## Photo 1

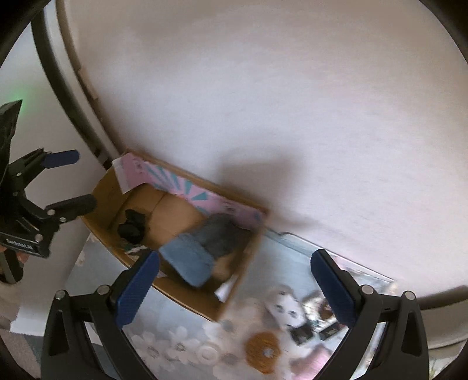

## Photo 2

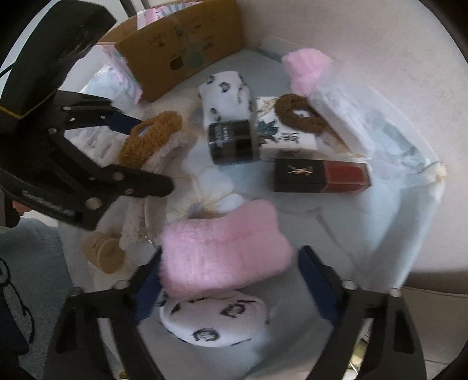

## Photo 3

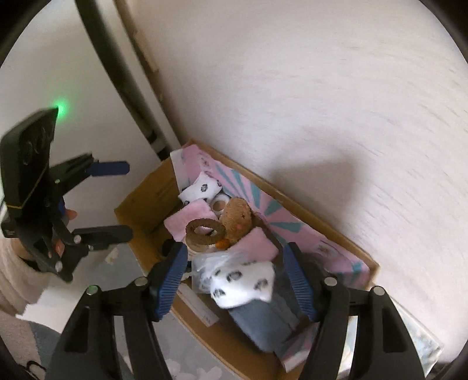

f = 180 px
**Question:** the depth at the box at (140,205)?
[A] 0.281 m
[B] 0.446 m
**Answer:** A

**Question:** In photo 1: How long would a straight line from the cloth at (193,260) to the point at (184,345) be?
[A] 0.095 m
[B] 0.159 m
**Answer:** B

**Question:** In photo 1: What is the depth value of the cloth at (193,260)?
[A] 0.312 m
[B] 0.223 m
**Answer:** B

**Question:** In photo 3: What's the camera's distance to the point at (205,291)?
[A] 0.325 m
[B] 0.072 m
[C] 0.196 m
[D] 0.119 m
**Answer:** C

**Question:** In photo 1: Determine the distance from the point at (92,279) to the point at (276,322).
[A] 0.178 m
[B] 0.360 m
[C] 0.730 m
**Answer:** B

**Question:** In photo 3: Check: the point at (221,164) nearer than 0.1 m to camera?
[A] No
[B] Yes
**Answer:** A

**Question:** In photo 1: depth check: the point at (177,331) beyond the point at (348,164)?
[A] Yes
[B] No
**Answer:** A

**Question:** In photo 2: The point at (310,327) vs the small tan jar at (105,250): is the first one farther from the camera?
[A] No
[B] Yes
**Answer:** A

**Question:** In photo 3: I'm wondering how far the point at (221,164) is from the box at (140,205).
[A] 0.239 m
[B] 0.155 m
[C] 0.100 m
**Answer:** B

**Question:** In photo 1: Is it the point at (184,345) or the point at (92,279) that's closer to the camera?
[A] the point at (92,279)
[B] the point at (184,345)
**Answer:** B

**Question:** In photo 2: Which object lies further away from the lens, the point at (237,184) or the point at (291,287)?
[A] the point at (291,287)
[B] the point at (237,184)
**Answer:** B

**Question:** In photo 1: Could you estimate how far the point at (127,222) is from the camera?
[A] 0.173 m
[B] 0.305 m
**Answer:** B

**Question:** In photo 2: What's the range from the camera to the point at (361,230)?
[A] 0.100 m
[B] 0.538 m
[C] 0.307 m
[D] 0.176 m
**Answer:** A

